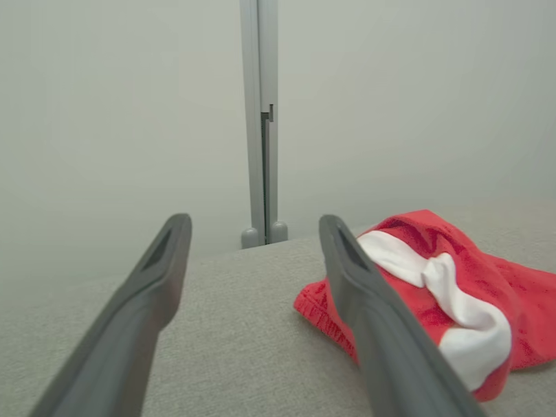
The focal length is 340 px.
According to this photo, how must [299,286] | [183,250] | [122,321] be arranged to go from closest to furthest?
[122,321] < [183,250] < [299,286]

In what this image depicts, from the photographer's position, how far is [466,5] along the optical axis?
69.0 centimetres

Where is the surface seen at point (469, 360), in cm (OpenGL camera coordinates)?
(10.2, -8.1, -18.2)

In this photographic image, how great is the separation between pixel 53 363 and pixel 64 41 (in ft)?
1.553

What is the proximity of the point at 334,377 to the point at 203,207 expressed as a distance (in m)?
0.484

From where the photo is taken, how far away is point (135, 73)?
0.545 meters

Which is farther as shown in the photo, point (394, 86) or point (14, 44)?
point (394, 86)

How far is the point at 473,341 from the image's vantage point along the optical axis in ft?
0.591

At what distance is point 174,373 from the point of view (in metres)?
0.255

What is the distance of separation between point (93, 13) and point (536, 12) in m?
0.920

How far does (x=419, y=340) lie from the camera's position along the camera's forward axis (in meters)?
0.064

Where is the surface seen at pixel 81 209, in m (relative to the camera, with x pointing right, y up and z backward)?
(-0.360, -0.003, -0.599)

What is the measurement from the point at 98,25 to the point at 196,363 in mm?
520

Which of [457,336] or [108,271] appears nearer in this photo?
[457,336]

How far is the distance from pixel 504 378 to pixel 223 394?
0.178 metres

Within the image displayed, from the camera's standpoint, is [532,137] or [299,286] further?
[532,137]

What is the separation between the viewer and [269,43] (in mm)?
602

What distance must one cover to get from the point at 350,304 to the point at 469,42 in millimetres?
853

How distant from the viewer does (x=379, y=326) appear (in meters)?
0.068

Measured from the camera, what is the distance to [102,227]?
624 mm

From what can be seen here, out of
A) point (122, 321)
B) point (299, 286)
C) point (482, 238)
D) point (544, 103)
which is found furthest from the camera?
point (544, 103)

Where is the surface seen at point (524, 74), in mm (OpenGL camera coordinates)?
(593, 323, -806)

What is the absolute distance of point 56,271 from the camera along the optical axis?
62.7 centimetres
